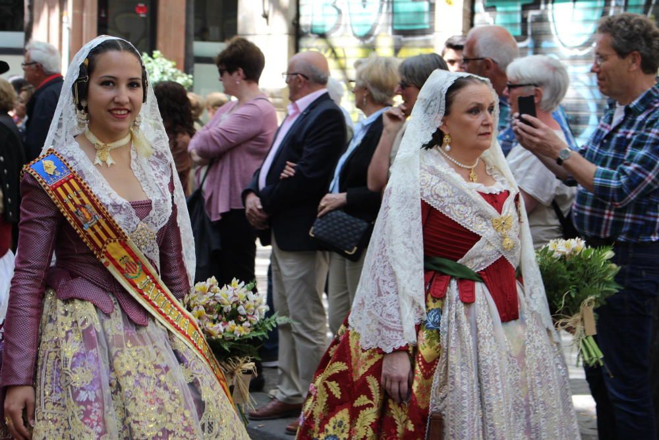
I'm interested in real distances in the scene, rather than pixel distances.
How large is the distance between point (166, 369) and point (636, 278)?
248cm

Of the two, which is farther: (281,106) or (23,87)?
(281,106)

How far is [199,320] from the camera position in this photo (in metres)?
3.57

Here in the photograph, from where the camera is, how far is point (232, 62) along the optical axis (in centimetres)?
655

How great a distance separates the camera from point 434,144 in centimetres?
397

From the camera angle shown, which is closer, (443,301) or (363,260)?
(443,301)

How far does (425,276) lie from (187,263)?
39.1 inches

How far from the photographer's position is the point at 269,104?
6.65 meters

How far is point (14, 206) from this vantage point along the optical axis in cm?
564

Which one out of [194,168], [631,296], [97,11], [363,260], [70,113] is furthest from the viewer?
[97,11]

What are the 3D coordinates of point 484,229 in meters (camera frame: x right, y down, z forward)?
(0.64, 0.04, 3.78)

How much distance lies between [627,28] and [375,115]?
164 centimetres

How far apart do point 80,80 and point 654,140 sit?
8.94 ft

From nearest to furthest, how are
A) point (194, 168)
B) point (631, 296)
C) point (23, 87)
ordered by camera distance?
point (631, 296), point (194, 168), point (23, 87)

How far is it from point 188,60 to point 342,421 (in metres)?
15.0

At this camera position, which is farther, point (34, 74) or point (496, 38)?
point (34, 74)

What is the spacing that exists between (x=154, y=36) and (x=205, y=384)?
16359mm

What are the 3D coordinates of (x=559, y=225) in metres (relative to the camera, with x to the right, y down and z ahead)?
(1.24, 0.03, 4.92)

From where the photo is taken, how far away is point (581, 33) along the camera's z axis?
1175 cm

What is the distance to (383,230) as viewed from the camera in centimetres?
382

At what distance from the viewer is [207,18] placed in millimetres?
19797

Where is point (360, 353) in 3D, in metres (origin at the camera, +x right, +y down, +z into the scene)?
(0.13, 0.56, 3.86)

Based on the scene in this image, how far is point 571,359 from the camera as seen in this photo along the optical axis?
7539 mm
